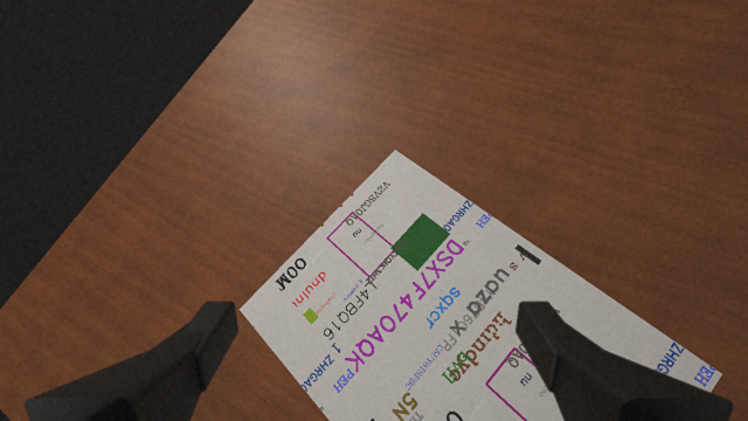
What's the left/right, up/down, in/out move that gets the jaws onto pixel (297, 139), in centimetres? -> Left 9 cm / up 1 cm / forward 31 cm
Would a 36 cm advance of the TCP along its approach vector fall short of the sheet of paper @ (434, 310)? Write 1 for yes and 0 for no. -> 0
how far left-right is the sheet of paper relative to the hand
Use centimetres. -> Right 5 cm
Is pixel (201, 267) to your left, gripper-wise? Write 1 for yes and 0 for no. -> 1
Tell me the along-axis distance from the gripper's tips to pixel (201, 267). Use centimetres. -> 22 cm
gripper pushed 37 cm where it points... still short of pixel (535, 206)? Write 1 for yes and 0 for no. -> 0
Left or right of the gripper: pixel (535, 206)? -> Right
